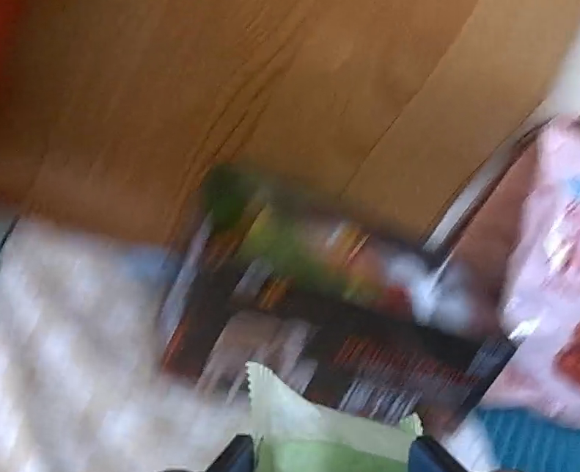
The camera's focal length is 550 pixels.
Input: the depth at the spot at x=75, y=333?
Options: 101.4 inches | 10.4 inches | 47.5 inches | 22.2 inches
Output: 10.4 inches
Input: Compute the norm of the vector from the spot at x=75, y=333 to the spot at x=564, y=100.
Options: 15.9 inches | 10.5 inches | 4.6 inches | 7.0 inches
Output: 15.9 inches
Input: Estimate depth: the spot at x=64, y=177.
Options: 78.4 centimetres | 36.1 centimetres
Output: 36.1 centimetres
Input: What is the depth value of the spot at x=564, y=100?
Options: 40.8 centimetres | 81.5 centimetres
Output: 40.8 centimetres
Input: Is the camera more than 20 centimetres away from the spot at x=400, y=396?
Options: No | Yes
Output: Yes
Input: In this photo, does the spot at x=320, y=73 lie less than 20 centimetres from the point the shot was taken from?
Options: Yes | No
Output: No
